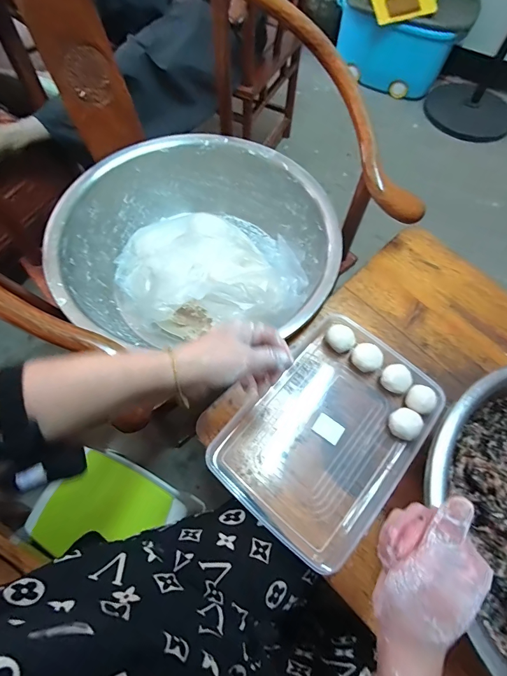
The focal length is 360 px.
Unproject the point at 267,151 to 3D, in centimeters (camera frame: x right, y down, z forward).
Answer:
(2.7, -37.1, 71.8)

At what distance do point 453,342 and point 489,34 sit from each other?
67.19 inches

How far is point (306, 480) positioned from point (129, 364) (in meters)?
0.31

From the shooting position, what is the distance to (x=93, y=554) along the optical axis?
385 millimetres

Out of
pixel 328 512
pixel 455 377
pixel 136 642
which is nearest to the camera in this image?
pixel 136 642

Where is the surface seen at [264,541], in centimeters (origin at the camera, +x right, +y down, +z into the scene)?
(1.4, 26.9, 47.8)

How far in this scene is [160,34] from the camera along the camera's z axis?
920 mm

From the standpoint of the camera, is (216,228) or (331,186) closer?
(216,228)

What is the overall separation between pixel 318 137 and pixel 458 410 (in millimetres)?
1574

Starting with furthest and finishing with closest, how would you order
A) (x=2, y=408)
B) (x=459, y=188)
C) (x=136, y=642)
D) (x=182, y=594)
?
(x=459, y=188), (x=182, y=594), (x=2, y=408), (x=136, y=642)

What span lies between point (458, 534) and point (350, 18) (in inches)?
78.49

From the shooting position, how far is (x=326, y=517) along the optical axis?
1.564 feet

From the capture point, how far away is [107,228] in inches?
28.93

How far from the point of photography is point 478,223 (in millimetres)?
1535

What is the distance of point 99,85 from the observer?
25.38 inches

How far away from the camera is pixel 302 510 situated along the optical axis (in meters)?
0.48

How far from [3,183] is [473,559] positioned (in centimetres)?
114.0

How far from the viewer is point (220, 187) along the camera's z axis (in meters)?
0.80

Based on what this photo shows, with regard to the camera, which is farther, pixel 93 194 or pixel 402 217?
pixel 93 194

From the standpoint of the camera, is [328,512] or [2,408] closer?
[2,408]

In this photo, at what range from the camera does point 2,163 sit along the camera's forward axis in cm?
84.8

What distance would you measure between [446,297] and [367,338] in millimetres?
189

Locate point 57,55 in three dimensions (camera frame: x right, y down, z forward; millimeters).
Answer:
(-324, -468, 596)
